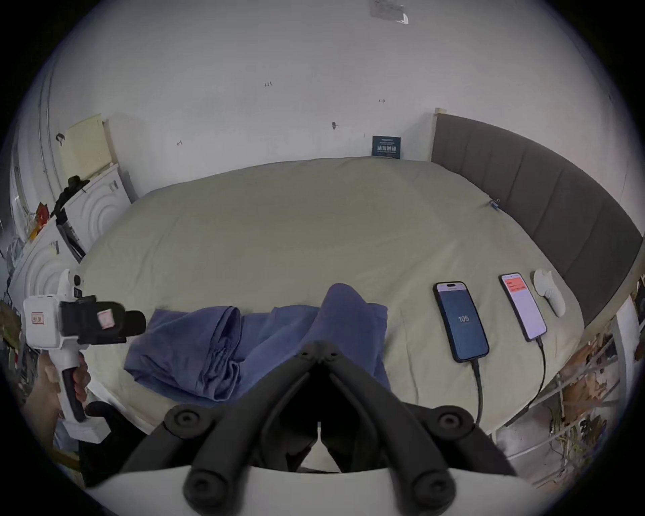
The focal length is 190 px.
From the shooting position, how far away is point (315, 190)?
2.004ft

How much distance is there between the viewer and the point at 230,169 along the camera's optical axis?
3.329 ft

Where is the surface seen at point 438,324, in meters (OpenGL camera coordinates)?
(0.184, -0.105, -0.257)

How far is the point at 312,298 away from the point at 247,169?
3.100ft

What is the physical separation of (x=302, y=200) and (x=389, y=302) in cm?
40.3

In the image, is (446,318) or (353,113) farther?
(353,113)

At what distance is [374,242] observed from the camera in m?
0.398

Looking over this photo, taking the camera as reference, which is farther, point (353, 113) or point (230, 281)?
point (353, 113)

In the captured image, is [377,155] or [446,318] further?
[377,155]

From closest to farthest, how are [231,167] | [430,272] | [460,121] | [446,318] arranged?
1. [446,318]
2. [430,272]
3. [460,121]
4. [231,167]

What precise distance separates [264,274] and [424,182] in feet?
2.130

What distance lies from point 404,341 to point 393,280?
0.115 m

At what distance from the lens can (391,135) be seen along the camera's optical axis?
921 mm

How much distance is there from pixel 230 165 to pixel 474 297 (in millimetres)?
1285

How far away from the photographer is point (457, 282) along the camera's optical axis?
0.302 m

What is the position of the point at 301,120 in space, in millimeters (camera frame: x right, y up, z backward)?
(-115, 754, -861)

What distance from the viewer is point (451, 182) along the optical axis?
0.604 metres

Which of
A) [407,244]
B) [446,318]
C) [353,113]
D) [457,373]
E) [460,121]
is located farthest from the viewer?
[353,113]

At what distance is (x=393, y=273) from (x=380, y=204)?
25.9 cm

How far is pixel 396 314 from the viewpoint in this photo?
277mm

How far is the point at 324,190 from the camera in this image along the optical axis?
60.7cm

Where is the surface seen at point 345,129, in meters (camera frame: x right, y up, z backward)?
(0.127, 0.721, -0.903)

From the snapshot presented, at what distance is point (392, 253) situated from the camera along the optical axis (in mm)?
370
